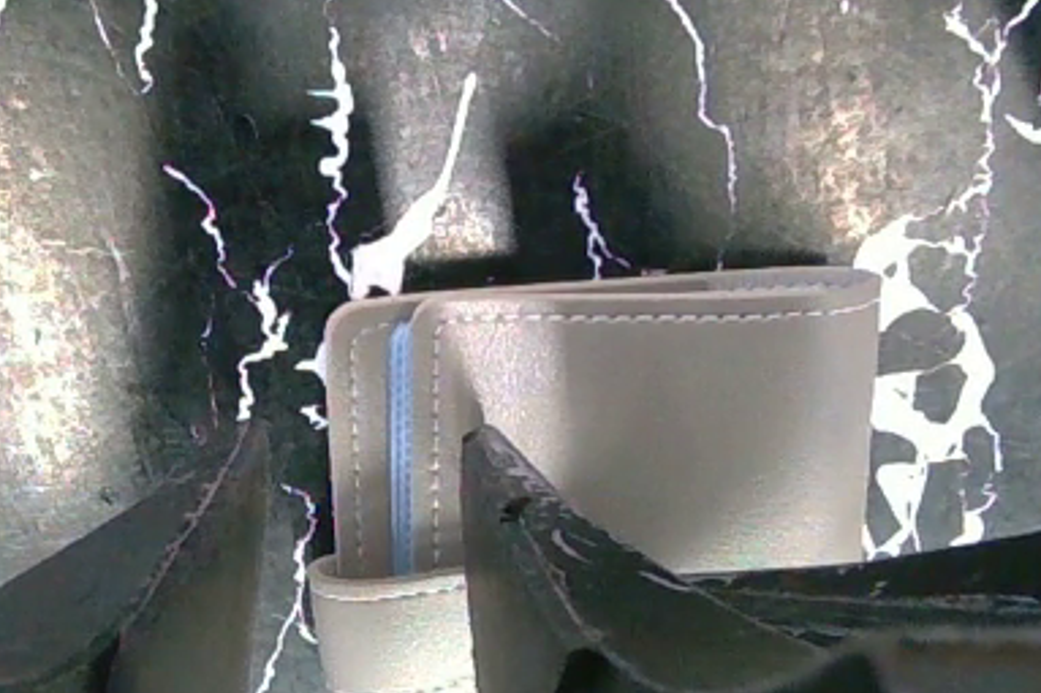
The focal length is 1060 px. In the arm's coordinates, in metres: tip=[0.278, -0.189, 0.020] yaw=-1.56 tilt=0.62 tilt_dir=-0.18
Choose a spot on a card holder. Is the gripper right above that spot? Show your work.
Card holder: pixel (691, 409)
Going straight down, the gripper lands at: (353, 429)
Gap right in the picture ≈ 0.048 m
Gap up in the picture ≈ 0.004 m
Picture right, in the arm's axes = (cos(yaw), sin(yaw)) = (cos(-1.56), sin(-1.56)) = (0.011, -1.000)
Picture up, in the arm's axes = (-sin(yaw), cos(yaw)) = (1.000, 0.011)
Move = gap right × picture right + gap up × picture up = 0.048 × (0.011, -1.000) + 0.004 × (1.000, 0.011) = (0.005, -0.048) m
Target = tip + move = (0.278, -0.189) + (0.005, -0.048) = (0.283, -0.237) m
Distance to move = √(0.005² + (-0.048)²) = 0.048 m
Lined up (within 0.02 m)? 0.048 ≥ 0.02, so no
